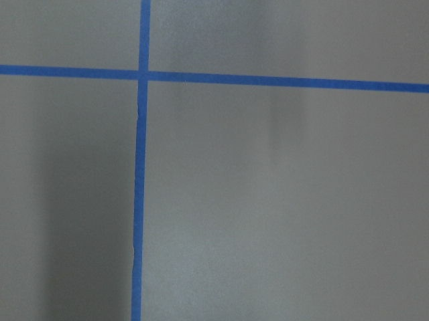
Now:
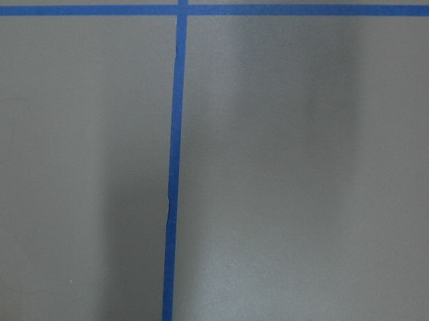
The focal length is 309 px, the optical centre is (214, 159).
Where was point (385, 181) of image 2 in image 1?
[317, 224]
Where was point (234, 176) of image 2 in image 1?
[192, 224]
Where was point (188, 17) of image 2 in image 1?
[149, 82]
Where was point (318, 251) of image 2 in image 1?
[264, 285]
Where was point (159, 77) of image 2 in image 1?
[121, 136]
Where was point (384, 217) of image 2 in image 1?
[317, 254]
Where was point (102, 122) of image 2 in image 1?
[66, 178]
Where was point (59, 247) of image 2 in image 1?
[26, 298]
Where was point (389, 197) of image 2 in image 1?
[320, 237]
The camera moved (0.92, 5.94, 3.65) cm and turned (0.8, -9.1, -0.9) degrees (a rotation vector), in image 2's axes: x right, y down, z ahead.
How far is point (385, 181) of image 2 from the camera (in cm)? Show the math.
Same point in image 1: (317, 224)
Lens distortion: small
Corrected for the turn = (317, 224) rotated by (-0.8, 9.1, 0.9) degrees = (374, 235)
Shift in y = 235 − 181 = 54 px
Pixels from centre = 235 − 159 = 76 px
Depth = (focal length × move down − pixels from centre × move ahead) / shift = (309 × 5.94 − 76 × 3.65) / 54 = (1835.46 − 277.4) / 54 = 1558.06 / 54 = 28.9 cm
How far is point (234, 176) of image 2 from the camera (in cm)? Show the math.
Same point in image 1: (192, 224)
Lens distortion: small
Corrected for the turn = (192, 224) rotated by (-0.8, 9.1, 0.9) degrees = (240, 229)
Shift in y = 229 − 176 = 53 px
Pixels from centre = 229 − 159 = 70 px
Depth = (focal length × move down − pixels from centre × move ahead) / shift = (309 × 5.94 − 70 × 3.65) / 53 = (1835.46 − 255.5) / 53 = 1579.96 / 53 = 29.8 cm
